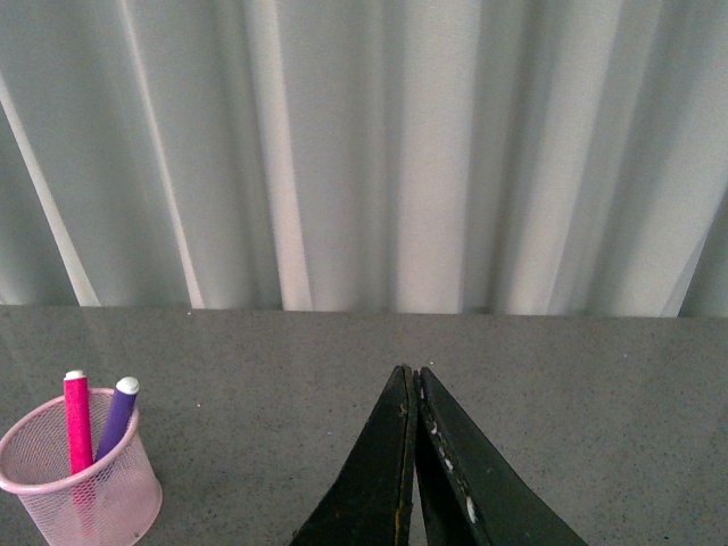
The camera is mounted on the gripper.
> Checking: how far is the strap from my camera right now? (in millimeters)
not found
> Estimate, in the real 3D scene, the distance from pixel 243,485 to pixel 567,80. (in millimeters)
roughly 514 millimetres
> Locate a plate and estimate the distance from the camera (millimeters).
not in this picture
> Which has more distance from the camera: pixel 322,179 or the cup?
pixel 322,179
